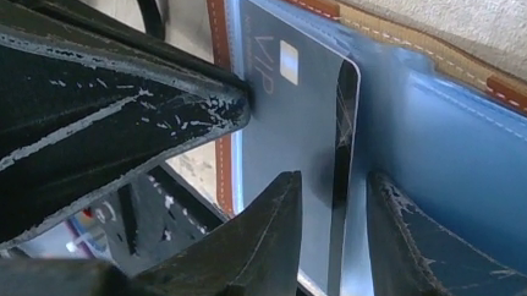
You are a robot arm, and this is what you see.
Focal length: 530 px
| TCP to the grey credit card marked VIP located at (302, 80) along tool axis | 2.2 cm |
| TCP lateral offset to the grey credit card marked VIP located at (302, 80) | Left: 0.8 cm |
